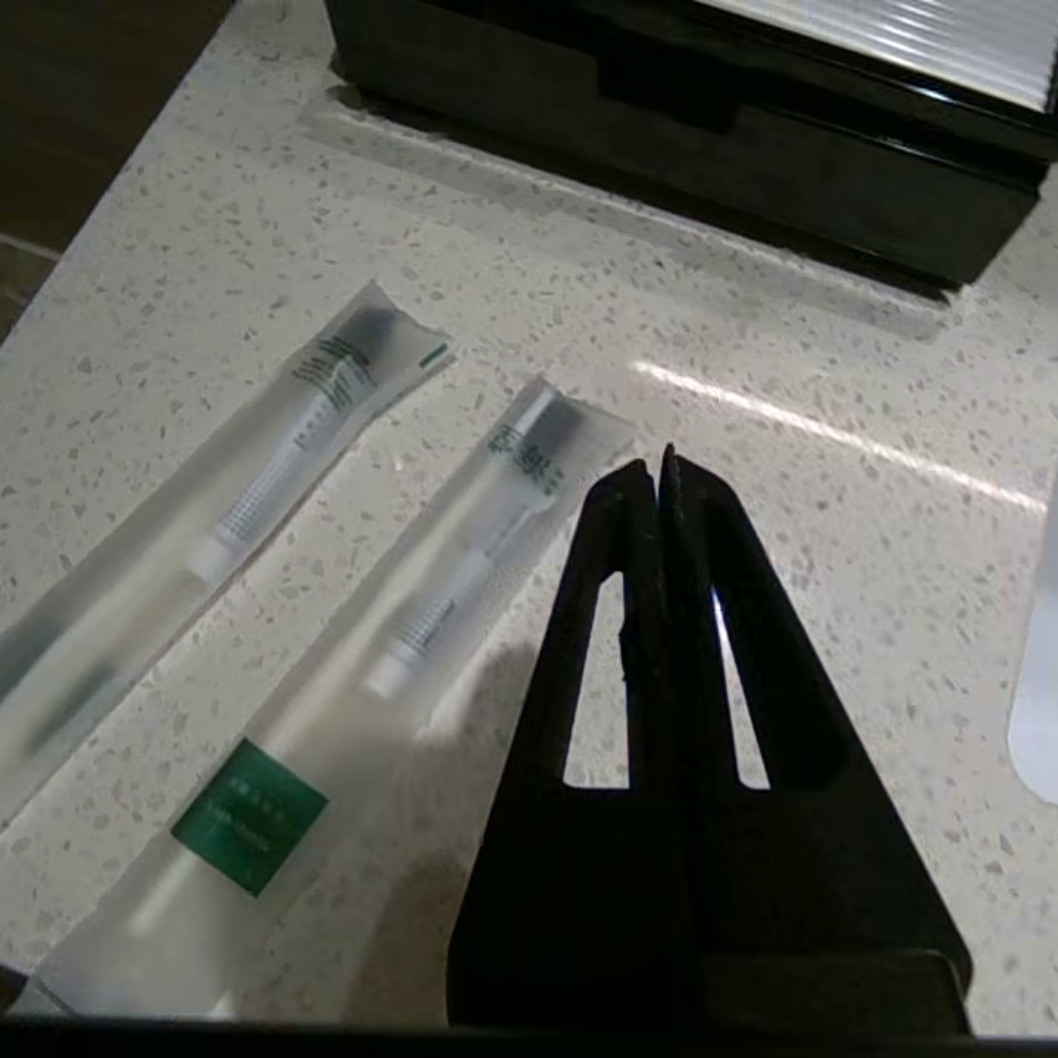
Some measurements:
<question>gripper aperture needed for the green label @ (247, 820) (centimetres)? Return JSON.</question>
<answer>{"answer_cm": 2.6}</answer>
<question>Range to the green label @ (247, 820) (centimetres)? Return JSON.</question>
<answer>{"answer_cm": 23.0}</answer>
